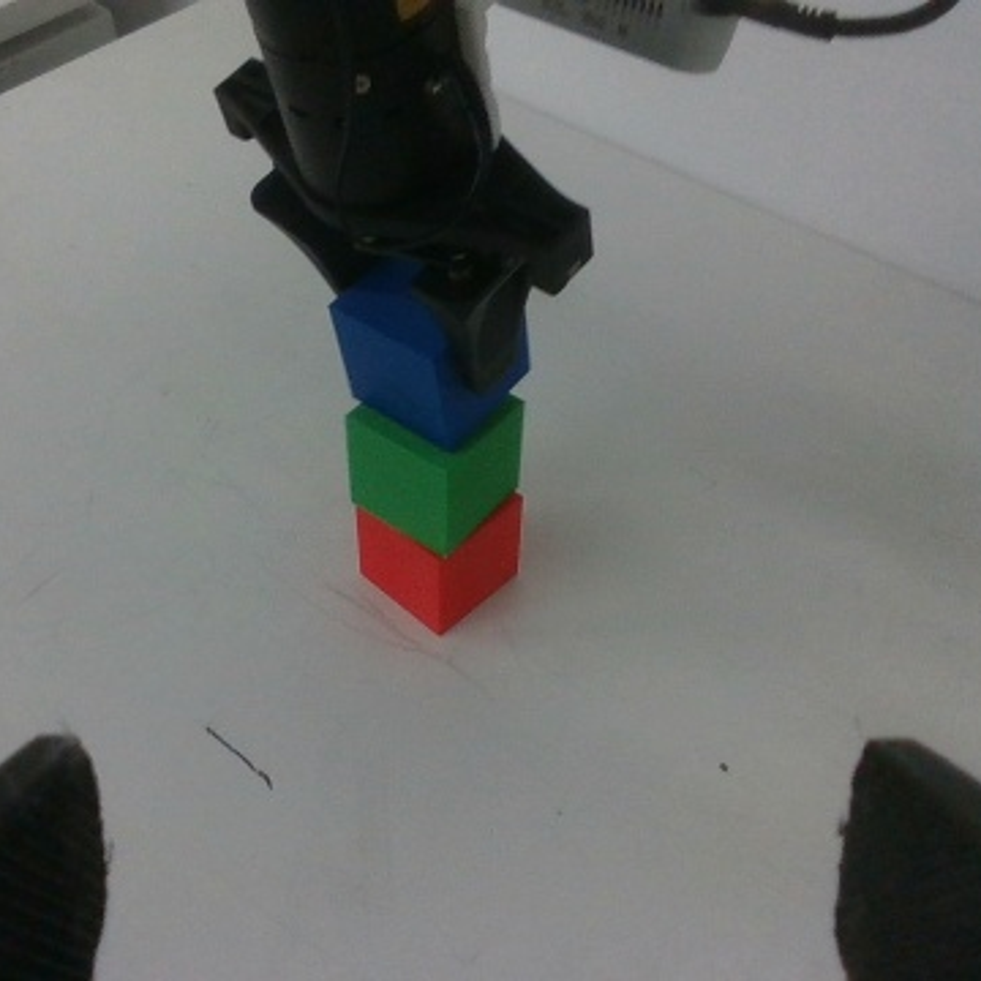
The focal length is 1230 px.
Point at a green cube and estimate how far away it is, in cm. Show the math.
Pixel: (426, 489)
Edge pixels: (353, 484), (516, 472)
Size in the image = √((516 - 353)² + (484 - 472)²) = 163 px
True size ≈ 6.5 cm
Distance from the camera = focal length × true size / size in the image = 1230 × 6.5 / 163 = 49.0 cm
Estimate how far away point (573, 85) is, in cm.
80.0
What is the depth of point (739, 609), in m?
0.54
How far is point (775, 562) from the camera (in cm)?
55.3
